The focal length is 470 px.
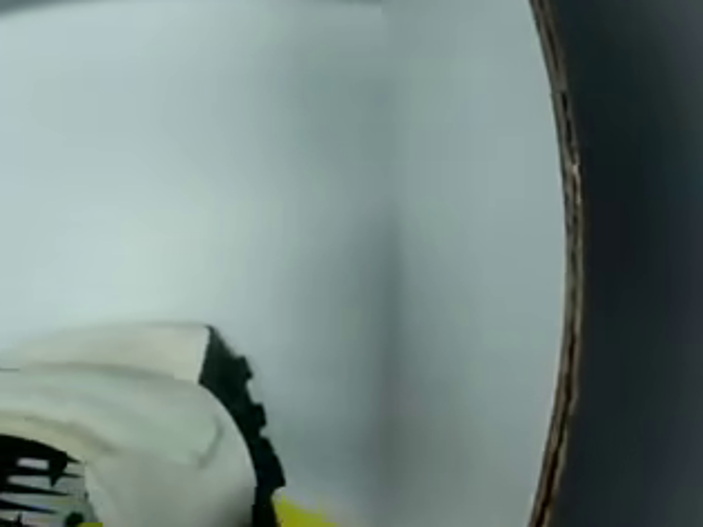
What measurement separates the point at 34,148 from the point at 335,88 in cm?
12.8

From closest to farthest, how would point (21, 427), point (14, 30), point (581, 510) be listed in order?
point (21, 427)
point (14, 30)
point (581, 510)

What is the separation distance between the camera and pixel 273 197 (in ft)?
0.59

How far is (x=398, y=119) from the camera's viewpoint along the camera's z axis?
194 millimetres

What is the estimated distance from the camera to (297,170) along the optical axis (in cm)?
18.3

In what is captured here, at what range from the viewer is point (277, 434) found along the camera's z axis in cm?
17.4

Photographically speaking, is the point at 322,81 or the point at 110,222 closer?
the point at 110,222

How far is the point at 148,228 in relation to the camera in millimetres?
168

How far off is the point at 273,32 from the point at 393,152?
2.84 inches

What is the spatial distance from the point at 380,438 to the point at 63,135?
18.1 centimetres

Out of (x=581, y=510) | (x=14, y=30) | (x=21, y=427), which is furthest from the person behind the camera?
(x=581, y=510)

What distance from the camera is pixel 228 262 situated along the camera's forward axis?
0.572 feet

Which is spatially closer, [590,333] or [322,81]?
[322,81]

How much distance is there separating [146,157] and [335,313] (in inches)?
3.80

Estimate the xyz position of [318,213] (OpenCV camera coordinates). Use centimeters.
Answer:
(-1.3, -1.9, 18.4)

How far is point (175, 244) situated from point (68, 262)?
0.145 ft

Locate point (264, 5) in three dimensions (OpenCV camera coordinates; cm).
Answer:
(-3.0, -11.5, 18.5)

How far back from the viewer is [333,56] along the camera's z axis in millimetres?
190

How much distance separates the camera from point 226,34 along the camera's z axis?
0.18 m

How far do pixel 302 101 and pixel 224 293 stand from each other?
0.08 meters

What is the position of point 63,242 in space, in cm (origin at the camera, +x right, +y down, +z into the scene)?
(-11.1, -1.1, 16.0)

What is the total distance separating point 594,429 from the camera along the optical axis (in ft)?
0.70

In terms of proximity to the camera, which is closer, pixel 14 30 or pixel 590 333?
pixel 14 30
